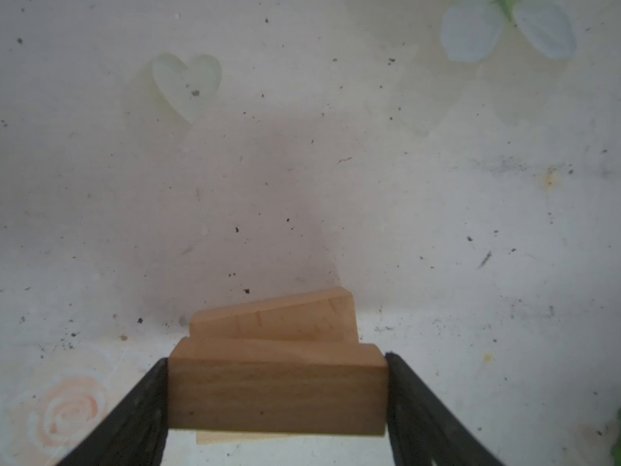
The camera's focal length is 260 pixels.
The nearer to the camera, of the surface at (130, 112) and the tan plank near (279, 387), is the tan plank near (279, 387).
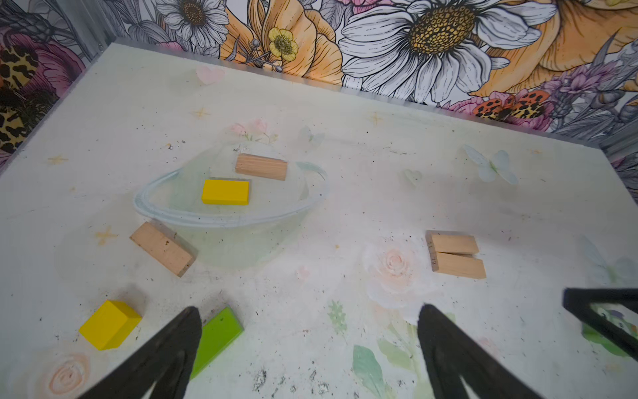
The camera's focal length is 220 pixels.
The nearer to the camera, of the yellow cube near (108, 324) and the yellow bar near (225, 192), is the yellow cube.
